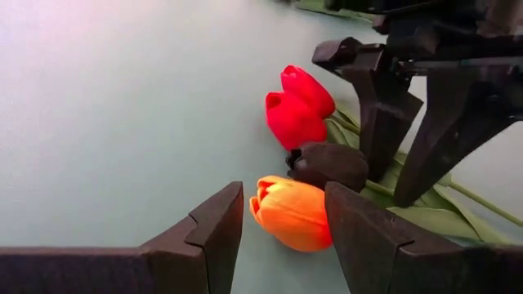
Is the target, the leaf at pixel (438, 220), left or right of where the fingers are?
right
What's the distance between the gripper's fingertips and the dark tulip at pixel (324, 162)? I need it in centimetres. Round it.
around 4 cm
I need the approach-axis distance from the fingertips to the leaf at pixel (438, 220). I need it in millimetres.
around 47 mm
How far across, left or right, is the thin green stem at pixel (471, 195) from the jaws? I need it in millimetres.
148 mm right
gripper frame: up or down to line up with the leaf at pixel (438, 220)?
down
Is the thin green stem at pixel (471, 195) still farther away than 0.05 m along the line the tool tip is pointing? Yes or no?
yes
